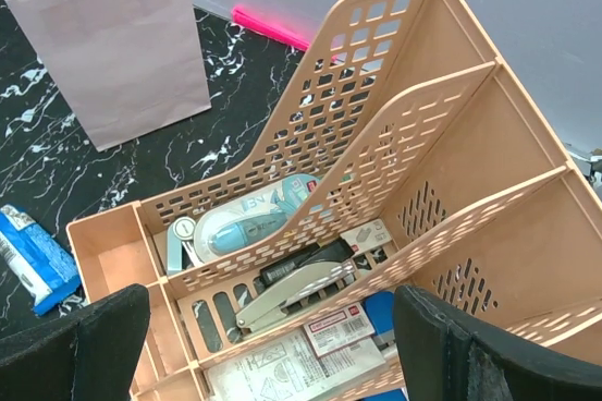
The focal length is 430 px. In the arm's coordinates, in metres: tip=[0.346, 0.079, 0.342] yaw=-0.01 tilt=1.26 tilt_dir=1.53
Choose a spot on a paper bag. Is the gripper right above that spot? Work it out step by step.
Paper bag: pixel (115, 40)
Going straight down, the gripper lands at: (253, 371)
Offset right in the picture ~ -0.138 m
Offset up in the picture ~ 0.284 m
Picture right, in the arm's axes = (cos(yaw), sin(yaw)) = (cos(-0.01), sin(-0.01)) = (1.000, -0.010)
Picture up, in the arm's axes = (-sin(yaw), cos(yaw)) = (0.010, 1.000)
Move = offset right * picture right + offset up * picture up = -0.138 * (1.000, -0.010) + 0.284 * (0.010, 1.000) = (-0.135, 0.285) m
Goal = tip + move = (0.346, 0.079) + (-0.135, 0.285) = (0.211, 0.364) m
Length of the move = sqrt((-0.135)**2 + 0.285**2) = 0.315 m
Lined up (within 0.02 m)? 0.315 >= 0.02, so no
